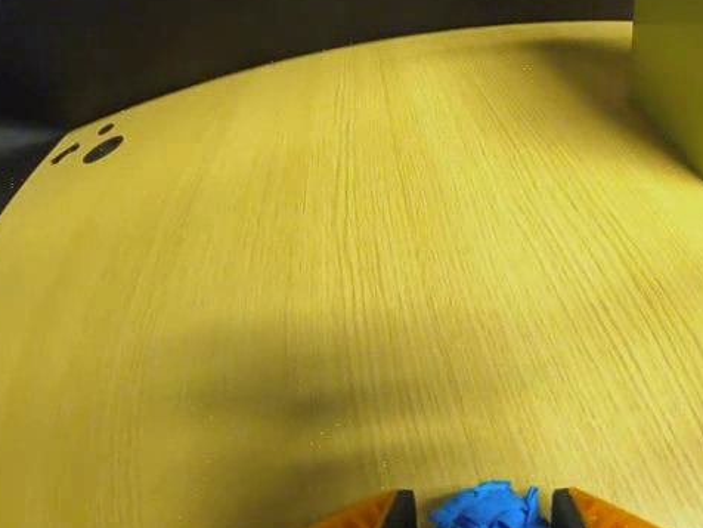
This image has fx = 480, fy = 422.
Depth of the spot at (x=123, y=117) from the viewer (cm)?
55.4 cm

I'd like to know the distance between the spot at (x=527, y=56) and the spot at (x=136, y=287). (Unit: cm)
42.0 cm

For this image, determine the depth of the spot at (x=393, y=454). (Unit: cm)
16.5 cm

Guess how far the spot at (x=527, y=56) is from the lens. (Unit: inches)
16.4 in

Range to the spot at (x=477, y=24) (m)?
0.496 m

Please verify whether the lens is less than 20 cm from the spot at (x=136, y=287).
no

